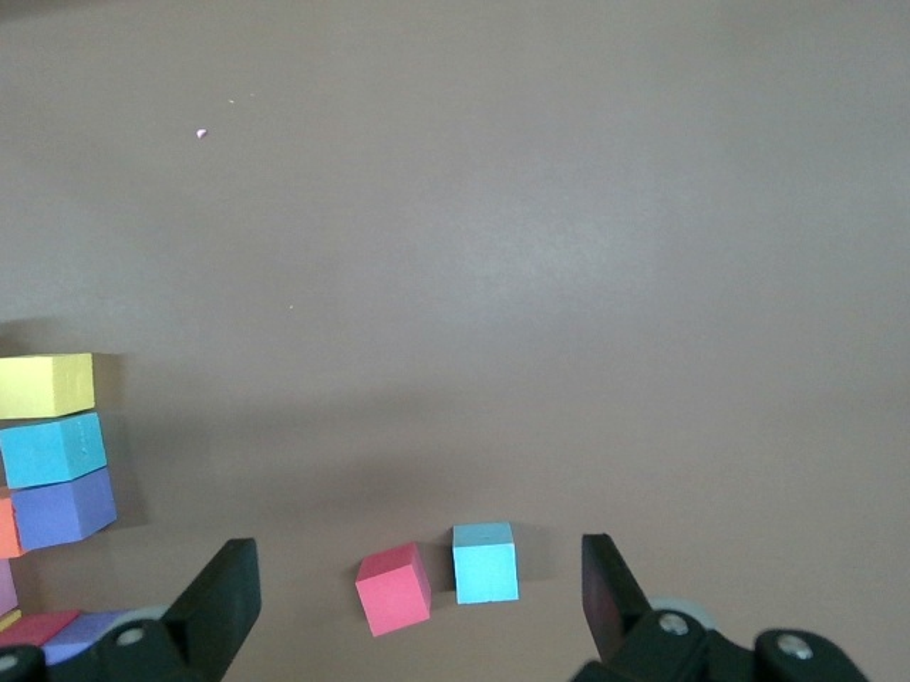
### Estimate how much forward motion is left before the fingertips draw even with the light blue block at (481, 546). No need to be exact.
Looks like 36 centimetres.

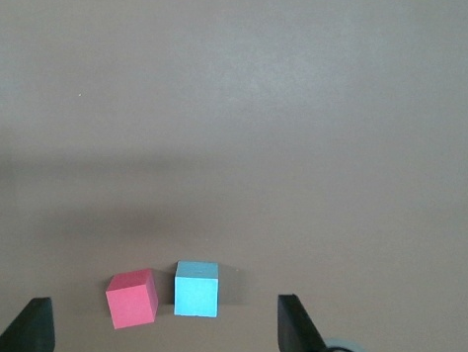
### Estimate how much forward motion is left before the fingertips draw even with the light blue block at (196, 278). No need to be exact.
Looks like 36 centimetres.

